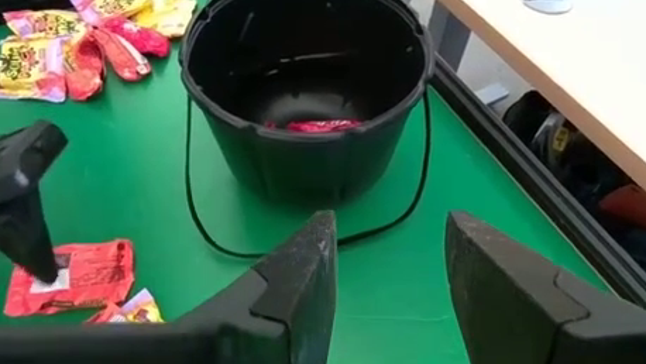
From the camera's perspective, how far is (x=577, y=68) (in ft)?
1.547

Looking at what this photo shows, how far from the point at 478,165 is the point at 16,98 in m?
0.455

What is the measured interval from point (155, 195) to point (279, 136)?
18.0 centimetres

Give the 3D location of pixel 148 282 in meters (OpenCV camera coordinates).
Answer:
(-0.133, 0.077, 0.363)

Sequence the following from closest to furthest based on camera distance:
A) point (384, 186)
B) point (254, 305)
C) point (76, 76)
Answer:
point (254, 305) < point (384, 186) < point (76, 76)

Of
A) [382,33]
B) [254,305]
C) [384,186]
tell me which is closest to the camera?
[254,305]

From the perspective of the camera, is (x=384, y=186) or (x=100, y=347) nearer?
(x=100, y=347)

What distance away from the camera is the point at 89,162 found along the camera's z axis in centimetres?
42.3

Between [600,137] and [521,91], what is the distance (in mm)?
1202

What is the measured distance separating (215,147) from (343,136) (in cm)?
19.3

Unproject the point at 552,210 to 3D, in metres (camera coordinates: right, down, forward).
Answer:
(0.202, 0.025, 0.393)

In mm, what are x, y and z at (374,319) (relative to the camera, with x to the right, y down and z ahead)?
(39, 103, 349)

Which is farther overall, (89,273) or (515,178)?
(515,178)

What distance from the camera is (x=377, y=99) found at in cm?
41.5

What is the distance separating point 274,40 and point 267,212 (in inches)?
6.02

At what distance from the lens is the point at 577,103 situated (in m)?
0.447

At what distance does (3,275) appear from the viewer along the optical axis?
0.366 m

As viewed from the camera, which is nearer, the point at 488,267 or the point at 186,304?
the point at 488,267

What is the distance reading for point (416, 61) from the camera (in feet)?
1.119

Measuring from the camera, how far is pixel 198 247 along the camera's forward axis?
0.379m

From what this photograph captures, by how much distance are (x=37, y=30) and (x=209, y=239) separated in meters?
0.308

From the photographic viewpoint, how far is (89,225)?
1.278 ft

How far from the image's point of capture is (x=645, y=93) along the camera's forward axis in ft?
1.487
